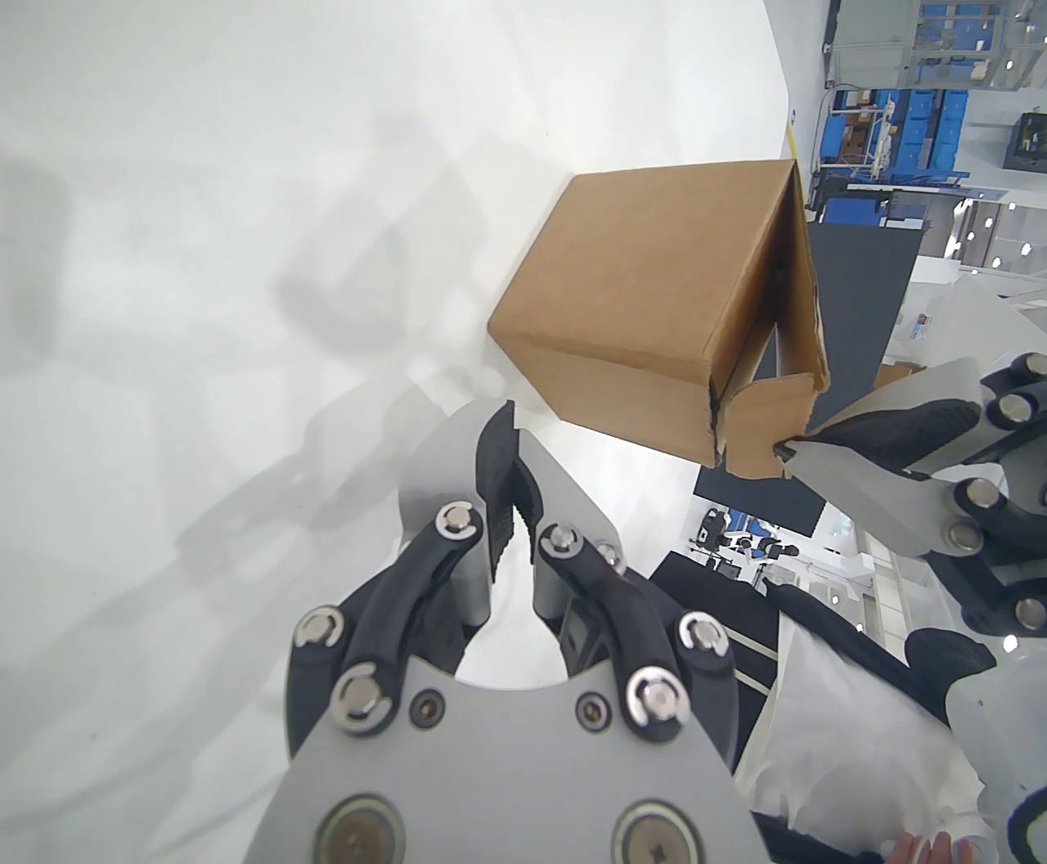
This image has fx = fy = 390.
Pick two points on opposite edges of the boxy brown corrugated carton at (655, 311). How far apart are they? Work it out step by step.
True size ≈ 10.8 cm
Edges: (645, 168), (665, 451)
Apparent size = sqrt((665 - 645)^2 + (451 - 168)^2) = 284 px
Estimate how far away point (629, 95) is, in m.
0.179
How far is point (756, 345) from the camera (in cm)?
14.6
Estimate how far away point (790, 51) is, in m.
2.785
